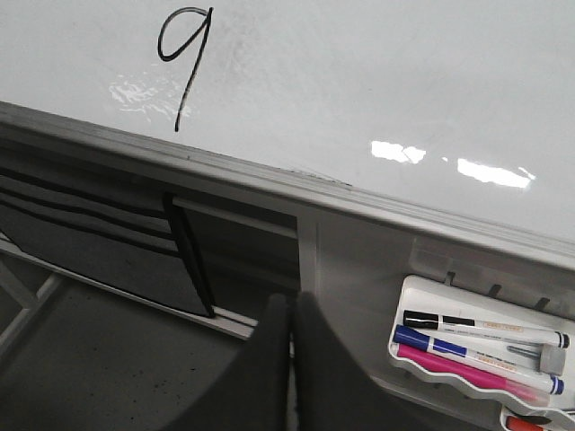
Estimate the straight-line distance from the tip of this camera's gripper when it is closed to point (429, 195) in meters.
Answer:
0.213

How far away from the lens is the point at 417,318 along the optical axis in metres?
0.414

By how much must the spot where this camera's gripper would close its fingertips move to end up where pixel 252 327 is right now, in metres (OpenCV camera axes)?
(-0.061, 0.155, 0.560)

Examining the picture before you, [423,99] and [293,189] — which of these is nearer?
[423,99]

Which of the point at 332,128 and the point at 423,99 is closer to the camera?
the point at 423,99

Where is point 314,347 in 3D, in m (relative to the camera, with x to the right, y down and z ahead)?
(0.004, 0.027, 0.085)

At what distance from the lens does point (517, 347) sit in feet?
1.315

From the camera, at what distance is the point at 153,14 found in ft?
1.137

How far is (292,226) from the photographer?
1.447 ft

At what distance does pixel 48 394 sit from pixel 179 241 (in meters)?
0.808

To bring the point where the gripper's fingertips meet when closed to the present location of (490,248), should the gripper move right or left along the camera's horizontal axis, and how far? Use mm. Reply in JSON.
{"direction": "right", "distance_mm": 131}

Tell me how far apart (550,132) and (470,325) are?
0.667 feet

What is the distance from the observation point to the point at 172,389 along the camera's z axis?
3.468 ft

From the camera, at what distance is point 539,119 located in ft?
0.904

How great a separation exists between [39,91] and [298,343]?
400mm

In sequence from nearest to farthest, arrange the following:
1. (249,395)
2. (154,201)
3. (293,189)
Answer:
(249,395) < (293,189) < (154,201)

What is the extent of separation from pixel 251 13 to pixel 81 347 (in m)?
1.087

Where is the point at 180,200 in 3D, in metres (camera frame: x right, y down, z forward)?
(-0.121, -0.006, 0.480)

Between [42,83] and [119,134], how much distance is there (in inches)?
3.52

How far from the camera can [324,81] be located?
0.313 metres

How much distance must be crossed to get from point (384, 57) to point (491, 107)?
7.7 cm

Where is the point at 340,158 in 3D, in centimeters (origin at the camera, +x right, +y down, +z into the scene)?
(3.5, -3.5, 31.9)

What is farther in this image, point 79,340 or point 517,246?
point 79,340

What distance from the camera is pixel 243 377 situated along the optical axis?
0.247 ft

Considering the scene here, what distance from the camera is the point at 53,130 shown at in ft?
1.278

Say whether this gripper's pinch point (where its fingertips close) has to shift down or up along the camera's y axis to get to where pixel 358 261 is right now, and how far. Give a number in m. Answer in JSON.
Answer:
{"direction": "down", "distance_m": 0.024}

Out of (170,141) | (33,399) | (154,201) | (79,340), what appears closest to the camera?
(170,141)
